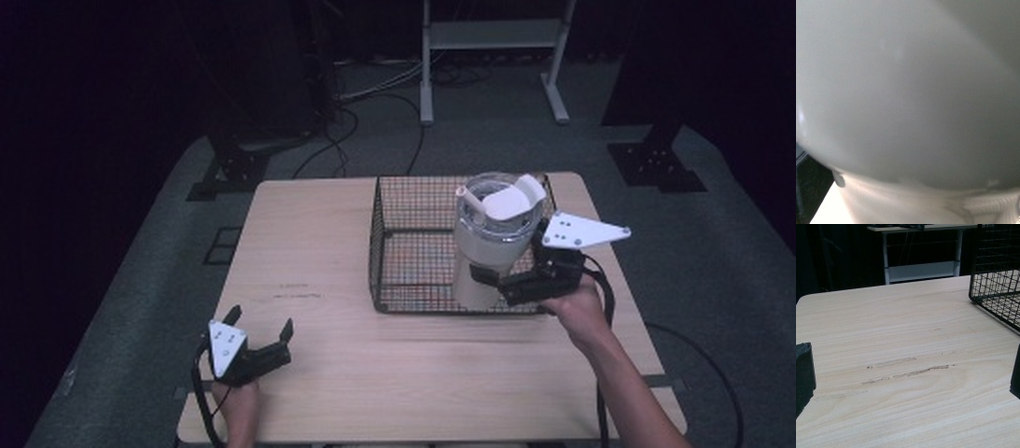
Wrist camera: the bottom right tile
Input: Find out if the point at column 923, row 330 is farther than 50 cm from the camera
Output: no
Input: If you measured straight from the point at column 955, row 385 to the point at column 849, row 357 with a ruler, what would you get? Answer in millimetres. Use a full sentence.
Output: The direct distance between the point at column 955, row 385 and the point at column 849, row 357 works out to 133 mm.
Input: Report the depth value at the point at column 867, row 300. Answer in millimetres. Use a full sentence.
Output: The depth of the point at column 867, row 300 is 433 mm.
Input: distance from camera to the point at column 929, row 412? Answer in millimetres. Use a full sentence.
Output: Looking through the camera, the point at column 929, row 412 is about 177 mm away.
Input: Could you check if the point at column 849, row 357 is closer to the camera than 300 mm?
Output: yes
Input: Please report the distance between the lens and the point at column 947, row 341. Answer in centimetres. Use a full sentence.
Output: The depth of the point at column 947, row 341 is 28.0 cm.
